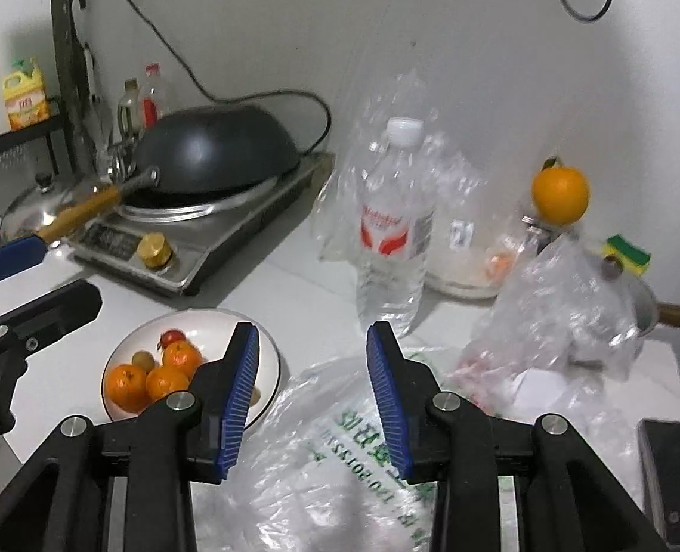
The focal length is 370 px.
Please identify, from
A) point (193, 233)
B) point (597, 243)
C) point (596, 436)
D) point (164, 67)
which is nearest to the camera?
point (596, 436)

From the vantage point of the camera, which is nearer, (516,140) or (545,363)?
(545,363)

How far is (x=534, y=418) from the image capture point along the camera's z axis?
0.281 metres

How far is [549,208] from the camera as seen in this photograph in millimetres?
485

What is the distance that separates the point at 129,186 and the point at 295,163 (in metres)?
0.278

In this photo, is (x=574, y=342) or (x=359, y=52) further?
(x=359, y=52)

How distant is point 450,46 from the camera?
504 mm

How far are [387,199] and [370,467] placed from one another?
230 mm

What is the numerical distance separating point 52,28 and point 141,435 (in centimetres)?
140.6

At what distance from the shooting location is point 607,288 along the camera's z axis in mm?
260

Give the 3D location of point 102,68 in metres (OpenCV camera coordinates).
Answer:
(-0.714, -0.610, 0.804)

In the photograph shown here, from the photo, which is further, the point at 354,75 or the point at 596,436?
the point at 354,75

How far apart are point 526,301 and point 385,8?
1.737 ft

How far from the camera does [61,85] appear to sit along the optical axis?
2.556ft

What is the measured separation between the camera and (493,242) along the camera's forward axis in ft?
1.376

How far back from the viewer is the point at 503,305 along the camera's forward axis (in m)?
0.312

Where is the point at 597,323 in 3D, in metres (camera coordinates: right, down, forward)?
(0.206, 0.044, 0.240)

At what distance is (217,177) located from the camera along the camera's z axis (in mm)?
501

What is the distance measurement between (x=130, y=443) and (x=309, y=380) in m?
0.222

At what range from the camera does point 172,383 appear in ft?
0.928

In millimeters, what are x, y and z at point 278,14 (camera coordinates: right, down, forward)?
(-112, -504, 574)

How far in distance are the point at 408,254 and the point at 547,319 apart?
14.2cm

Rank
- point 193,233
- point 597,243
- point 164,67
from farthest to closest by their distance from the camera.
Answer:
point 164,67 → point 597,243 → point 193,233
